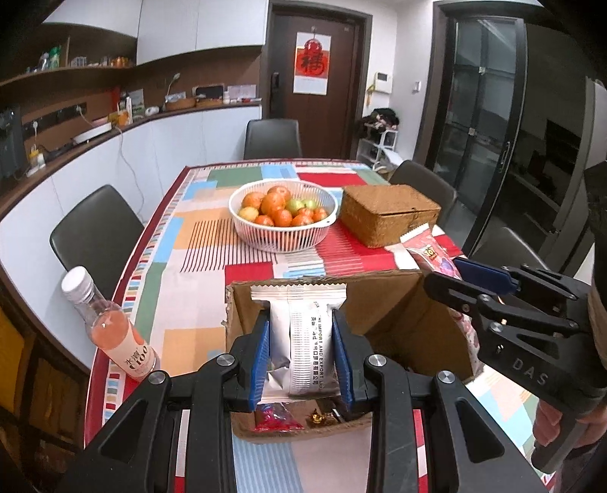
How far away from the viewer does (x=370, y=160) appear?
207.1 cm

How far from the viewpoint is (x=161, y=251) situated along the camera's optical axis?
475 mm

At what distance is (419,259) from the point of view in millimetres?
142

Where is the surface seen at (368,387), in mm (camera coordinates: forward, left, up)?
(72, -24, -46)

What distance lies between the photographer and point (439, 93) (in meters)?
1.25

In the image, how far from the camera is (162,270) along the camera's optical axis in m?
0.43

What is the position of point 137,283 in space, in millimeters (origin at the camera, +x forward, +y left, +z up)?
(388, 331, -52)

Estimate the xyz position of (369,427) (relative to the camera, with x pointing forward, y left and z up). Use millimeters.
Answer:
(239, -91, -225)

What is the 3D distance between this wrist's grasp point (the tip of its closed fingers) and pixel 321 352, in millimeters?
32

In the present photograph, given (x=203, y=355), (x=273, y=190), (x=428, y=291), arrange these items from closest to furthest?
(x=428, y=291) < (x=203, y=355) < (x=273, y=190)

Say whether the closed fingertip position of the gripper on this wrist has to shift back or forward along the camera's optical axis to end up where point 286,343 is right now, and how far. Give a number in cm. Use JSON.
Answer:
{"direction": "back", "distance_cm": 2.7}

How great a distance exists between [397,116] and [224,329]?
229.9 centimetres

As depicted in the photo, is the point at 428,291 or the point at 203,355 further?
the point at 203,355

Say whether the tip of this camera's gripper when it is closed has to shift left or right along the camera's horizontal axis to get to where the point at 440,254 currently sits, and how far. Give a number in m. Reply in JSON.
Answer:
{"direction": "right", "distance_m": 0.101}

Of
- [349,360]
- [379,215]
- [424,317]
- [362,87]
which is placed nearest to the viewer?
[349,360]

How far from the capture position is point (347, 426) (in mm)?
131

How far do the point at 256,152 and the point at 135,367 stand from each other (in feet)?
4.86

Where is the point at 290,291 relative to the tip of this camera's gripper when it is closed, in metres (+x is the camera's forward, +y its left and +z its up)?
(-0.012, 0.005, 0.017)

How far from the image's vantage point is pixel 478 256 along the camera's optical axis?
1.887 feet

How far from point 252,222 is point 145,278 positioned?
27.0 cm

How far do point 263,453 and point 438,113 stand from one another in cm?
213.7

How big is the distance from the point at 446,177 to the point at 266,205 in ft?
5.40

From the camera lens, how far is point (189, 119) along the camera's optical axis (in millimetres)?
1416

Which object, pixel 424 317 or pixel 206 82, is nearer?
pixel 424 317

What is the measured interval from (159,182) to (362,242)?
1.80 metres

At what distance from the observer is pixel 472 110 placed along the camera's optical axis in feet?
3.43

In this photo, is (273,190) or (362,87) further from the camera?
(362,87)
